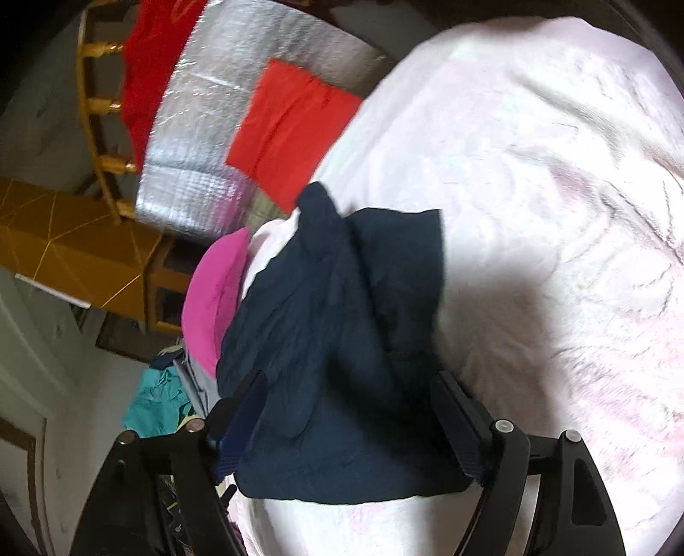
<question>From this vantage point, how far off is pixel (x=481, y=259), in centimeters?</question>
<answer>16.6 cm</answer>
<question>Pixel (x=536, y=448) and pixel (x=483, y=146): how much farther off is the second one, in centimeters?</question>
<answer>11.8 cm</answer>
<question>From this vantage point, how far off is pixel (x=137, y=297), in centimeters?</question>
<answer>90.9 cm</answer>
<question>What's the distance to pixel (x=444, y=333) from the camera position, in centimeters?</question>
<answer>17.9 cm</answer>
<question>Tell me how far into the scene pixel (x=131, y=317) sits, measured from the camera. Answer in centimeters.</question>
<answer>99.4 cm</answer>
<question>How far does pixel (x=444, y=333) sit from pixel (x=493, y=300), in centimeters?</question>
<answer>4.3 cm</answer>
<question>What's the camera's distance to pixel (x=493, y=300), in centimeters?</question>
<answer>15.2 cm</answer>
